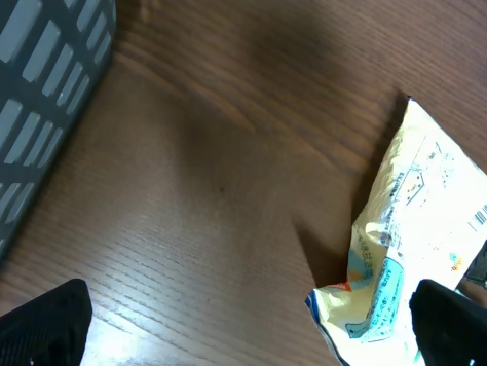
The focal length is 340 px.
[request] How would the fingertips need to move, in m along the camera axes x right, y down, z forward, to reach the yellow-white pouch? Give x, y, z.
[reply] [0.142, -0.014, 0.153]
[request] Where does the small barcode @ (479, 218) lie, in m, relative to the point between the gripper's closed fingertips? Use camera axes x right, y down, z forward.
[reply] [0.185, -0.004, 0.168]
